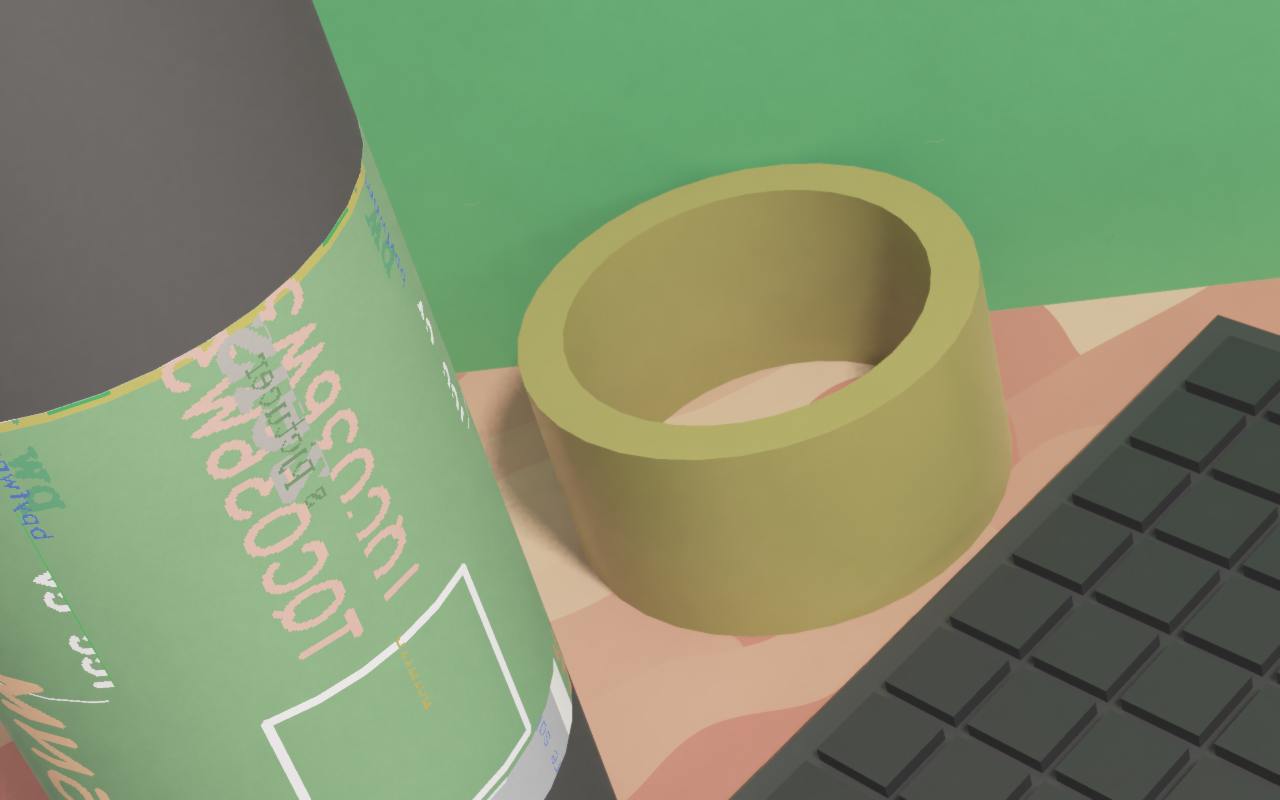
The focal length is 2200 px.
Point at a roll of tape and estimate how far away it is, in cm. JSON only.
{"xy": [797, 478], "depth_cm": 41.2}
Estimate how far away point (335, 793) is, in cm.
33.2
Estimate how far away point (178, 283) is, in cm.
27.9
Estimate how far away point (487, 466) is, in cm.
35.3
